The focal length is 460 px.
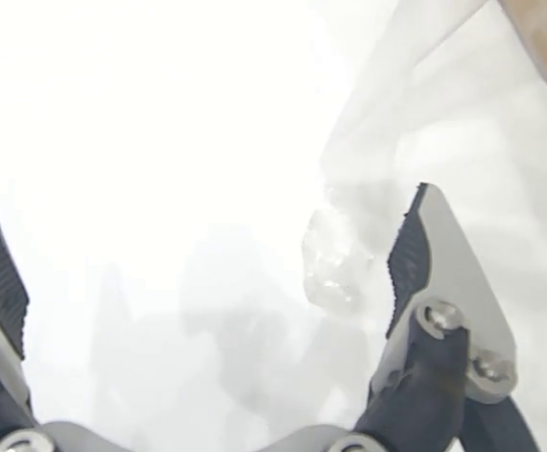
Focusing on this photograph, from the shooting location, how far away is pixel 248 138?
246 millimetres

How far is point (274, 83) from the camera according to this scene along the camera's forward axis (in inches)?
10.09

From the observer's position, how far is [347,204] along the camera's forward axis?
227 millimetres

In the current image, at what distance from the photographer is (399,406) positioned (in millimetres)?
78

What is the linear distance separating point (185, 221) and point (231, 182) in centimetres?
3.1

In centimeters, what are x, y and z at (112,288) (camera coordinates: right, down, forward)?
(-8.0, 3.2, 22.7)

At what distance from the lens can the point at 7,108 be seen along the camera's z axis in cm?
27.5

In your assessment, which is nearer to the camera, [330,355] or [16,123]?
[330,355]

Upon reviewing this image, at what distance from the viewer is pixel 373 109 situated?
24.2cm

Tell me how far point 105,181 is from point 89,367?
0.10 meters

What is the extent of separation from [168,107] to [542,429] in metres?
0.22

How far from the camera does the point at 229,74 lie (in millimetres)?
262

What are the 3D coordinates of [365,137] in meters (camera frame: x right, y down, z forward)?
(0.046, -0.045, 0.238)

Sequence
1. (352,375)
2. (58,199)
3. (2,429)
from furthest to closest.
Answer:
(58,199), (352,375), (2,429)

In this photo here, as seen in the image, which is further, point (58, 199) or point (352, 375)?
point (58, 199)

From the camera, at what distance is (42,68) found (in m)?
0.28

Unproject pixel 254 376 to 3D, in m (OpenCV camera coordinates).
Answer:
(-0.009, 0.064, 0.207)

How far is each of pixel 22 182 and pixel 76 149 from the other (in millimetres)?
39

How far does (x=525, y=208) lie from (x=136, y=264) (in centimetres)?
17.8

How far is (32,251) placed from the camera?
239 millimetres

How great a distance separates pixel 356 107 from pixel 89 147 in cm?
15.3

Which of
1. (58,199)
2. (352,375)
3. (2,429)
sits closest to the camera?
(2,429)

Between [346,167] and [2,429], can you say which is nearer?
[2,429]
